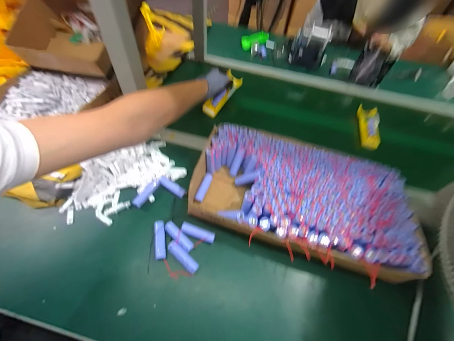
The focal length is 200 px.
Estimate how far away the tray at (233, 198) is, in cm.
41.8
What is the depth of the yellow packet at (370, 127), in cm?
60.7
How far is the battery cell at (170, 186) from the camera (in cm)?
43.3
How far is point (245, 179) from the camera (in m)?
0.414
